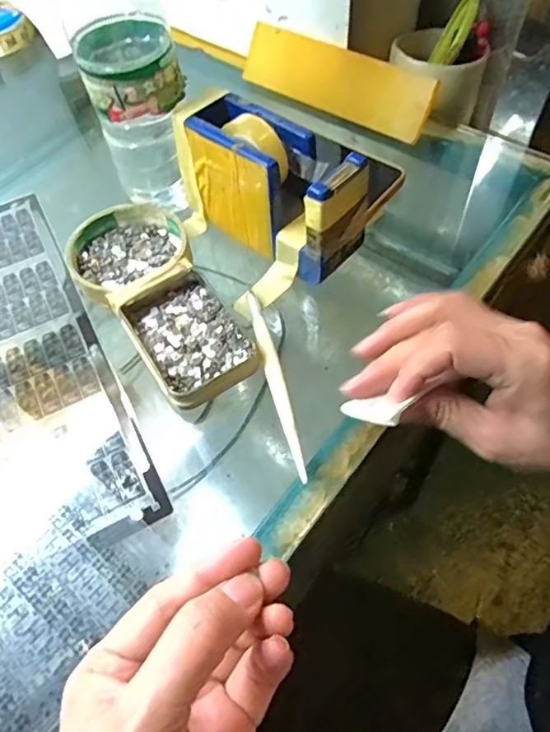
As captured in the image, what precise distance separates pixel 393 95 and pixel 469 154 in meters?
0.082

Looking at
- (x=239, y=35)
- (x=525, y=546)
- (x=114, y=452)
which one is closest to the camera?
(x=114, y=452)

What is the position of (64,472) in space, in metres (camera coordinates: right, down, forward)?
(-0.116, 0.059, 0.288)

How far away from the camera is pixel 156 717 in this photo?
0.152 m

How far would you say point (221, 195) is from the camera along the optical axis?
357 millimetres

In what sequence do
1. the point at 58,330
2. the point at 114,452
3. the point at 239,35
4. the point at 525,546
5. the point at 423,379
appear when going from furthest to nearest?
the point at 525,546 > the point at 239,35 > the point at 58,330 > the point at 114,452 > the point at 423,379

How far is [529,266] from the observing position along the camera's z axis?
0.386 meters

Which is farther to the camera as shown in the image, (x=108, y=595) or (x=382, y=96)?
(x=382, y=96)

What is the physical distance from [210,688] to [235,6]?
55.7 centimetres

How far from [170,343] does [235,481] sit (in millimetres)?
184

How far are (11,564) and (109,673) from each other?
0.108m

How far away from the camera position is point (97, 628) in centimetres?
24.9

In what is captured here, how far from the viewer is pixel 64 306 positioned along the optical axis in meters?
0.355

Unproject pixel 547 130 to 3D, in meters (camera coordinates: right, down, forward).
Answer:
(0.253, -0.219, 0.484)

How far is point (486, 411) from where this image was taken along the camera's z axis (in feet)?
0.839

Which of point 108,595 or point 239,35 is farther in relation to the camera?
point 239,35

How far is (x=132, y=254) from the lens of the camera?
37.5 centimetres

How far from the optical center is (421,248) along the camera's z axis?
59.1 cm

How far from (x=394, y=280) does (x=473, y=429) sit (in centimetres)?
35.1

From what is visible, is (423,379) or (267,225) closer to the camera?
(423,379)

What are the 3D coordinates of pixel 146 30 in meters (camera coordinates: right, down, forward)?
(-0.086, -0.223, 0.347)

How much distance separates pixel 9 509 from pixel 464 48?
0.485 meters

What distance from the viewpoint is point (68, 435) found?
300 millimetres
